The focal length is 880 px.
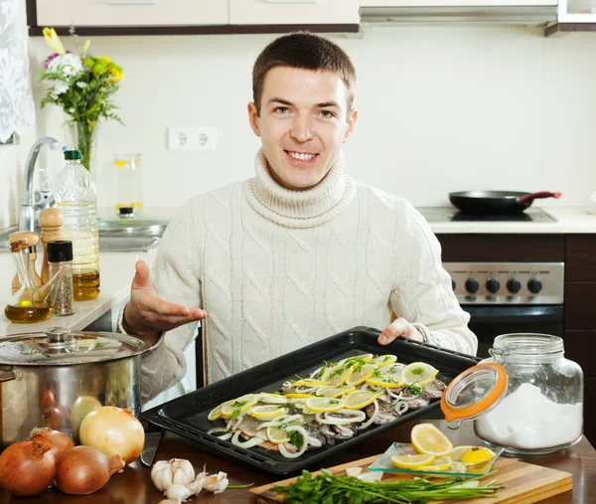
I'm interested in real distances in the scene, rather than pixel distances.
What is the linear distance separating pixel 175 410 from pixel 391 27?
263 centimetres

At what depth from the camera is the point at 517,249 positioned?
10.4 ft

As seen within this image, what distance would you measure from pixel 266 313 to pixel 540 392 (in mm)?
849

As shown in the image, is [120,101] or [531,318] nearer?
[531,318]

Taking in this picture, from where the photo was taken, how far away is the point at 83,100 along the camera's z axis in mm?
3330

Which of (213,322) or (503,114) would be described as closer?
(213,322)

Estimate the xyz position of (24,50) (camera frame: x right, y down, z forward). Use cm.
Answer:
(-101, -75, 325)

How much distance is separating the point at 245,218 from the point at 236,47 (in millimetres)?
1819

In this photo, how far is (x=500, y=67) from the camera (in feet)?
12.0

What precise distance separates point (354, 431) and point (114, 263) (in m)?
1.36

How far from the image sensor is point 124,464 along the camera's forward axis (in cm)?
114

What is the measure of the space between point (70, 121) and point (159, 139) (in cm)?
46

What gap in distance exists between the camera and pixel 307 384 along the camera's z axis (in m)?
1.40

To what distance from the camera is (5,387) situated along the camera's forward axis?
1.17 m

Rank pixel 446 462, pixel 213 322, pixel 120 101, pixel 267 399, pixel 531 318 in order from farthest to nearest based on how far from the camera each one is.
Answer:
pixel 120 101 → pixel 531 318 → pixel 213 322 → pixel 267 399 → pixel 446 462

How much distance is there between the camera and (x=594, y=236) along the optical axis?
10.3 ft

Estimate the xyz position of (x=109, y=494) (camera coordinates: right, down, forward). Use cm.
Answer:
(-24, 30, 111)

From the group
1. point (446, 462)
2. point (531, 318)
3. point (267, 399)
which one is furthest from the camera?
point (531, 318)

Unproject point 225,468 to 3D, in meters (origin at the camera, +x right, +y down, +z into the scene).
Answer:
(-0.10, 0.29, 1.18)

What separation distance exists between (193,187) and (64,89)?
71 centimetres

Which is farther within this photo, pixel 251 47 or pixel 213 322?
pixel 251 47

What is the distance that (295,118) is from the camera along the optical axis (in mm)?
1913

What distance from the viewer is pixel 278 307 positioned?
1.97 meters
